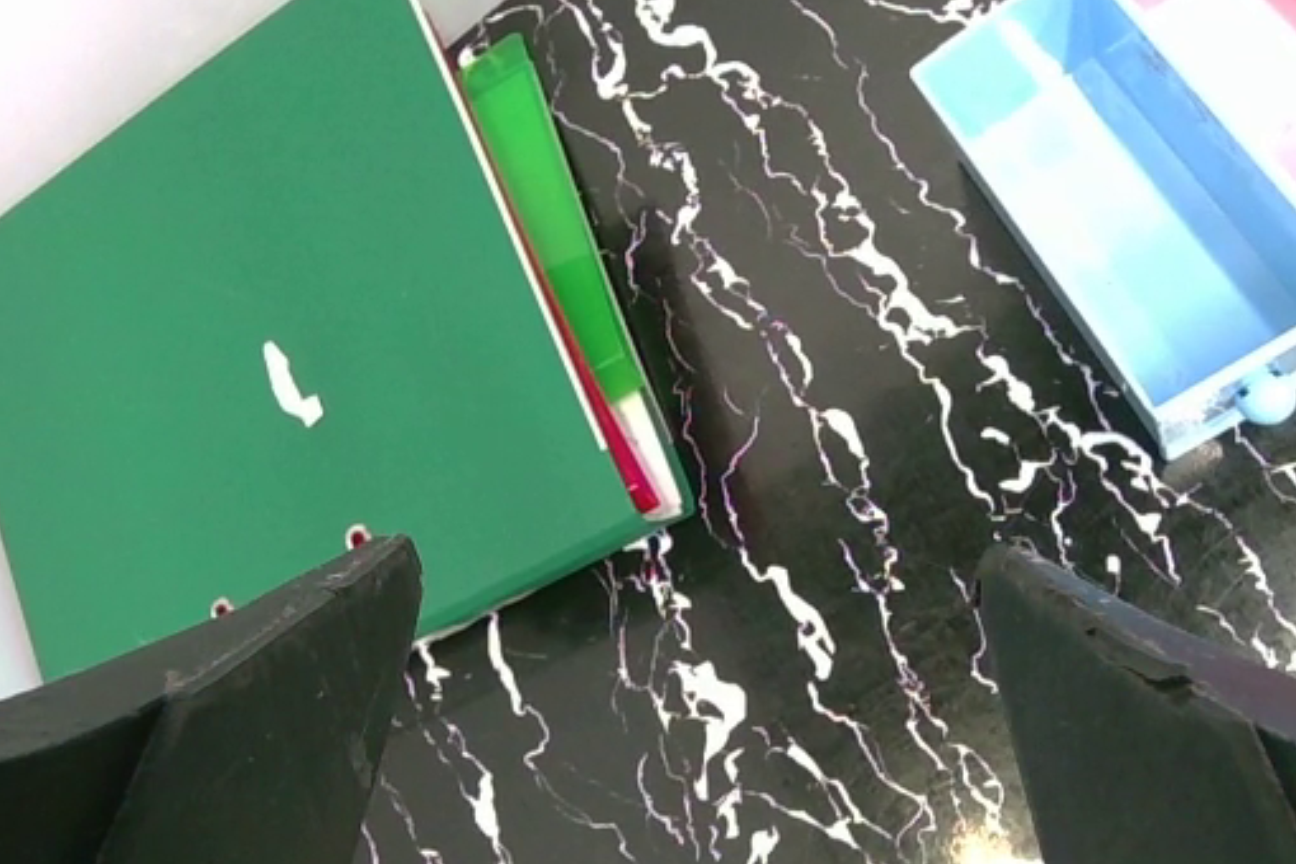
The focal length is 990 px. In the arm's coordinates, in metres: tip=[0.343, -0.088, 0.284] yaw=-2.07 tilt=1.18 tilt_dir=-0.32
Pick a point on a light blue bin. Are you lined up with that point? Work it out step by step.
Light blue bin: pixel (1205, 280)
Spot straight below the gripper: (976, 661)
Gap right in the picture ≈ 0.098 m
Gap up in the picture ≈ 0.142 m
Picture right, in the arm's axes = (cos(yaw), sin(yaw)) = (cos(-2.07), sin(-2.07)) = (-0.479, -0.878)
Picture up, in the arm's axes = (-sin(yaw), cos(yaw)) = (0.878, -0.479)
Move = gap right × picture right + gap up × picture up = 0.098 × (-0.479, -0.878) + 0.142 × (0.878, -0.479) = (0.078, -0.154) m
Goal = tip + move = (0.343, -0.088) + (0.078, -0.154) = (0.421, -0.242) m
Length of the move = √(0.078² + (-0.154)²) = 0.173 m
Lined up (within 0.02 m)? 0.173 ≥ 0.02, so no
